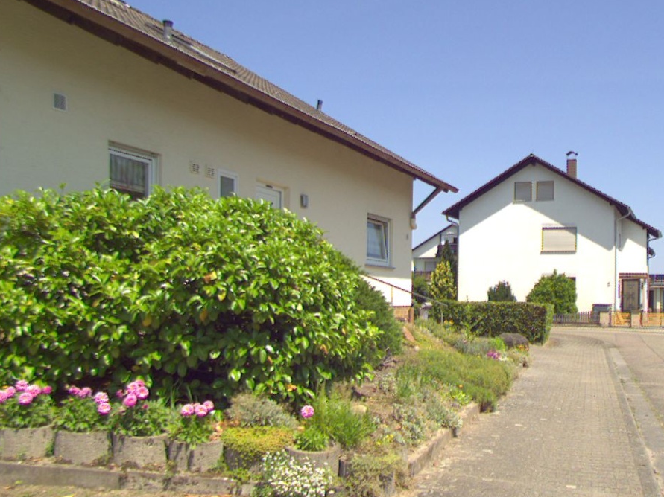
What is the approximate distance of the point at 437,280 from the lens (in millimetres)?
44607

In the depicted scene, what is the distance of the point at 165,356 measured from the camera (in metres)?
5.75

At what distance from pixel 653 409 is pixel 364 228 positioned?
791cm

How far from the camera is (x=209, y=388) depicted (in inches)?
236

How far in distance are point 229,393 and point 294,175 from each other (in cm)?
824

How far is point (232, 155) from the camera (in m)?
11.9

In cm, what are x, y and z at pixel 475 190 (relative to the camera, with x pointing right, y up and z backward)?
(849, 327, -4306)

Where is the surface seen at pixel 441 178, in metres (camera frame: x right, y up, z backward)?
(2.68, 1.64, -17.93)

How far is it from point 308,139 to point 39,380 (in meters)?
8.97

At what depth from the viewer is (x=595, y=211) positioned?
40.4 meters

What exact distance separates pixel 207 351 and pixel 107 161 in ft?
15.8

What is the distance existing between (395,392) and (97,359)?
309cm

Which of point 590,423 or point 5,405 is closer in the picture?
point 5,405

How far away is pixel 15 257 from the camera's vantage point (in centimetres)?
610

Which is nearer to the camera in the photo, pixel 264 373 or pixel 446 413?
pixel 264 373

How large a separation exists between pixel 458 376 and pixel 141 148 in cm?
506

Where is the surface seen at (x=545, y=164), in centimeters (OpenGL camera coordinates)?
(1232, 466, -4193)

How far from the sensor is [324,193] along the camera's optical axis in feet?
47.8

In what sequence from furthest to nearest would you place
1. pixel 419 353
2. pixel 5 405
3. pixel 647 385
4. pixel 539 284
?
pixel 539 284, pixel 647 385, pixel 419 353, pixel 5 405

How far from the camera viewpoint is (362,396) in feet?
23.4

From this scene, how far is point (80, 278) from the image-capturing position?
592 centimetres

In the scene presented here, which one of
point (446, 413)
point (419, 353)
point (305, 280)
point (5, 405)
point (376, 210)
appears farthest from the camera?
point (376, 210)

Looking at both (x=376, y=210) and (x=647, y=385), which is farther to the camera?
(x=376, y=210)
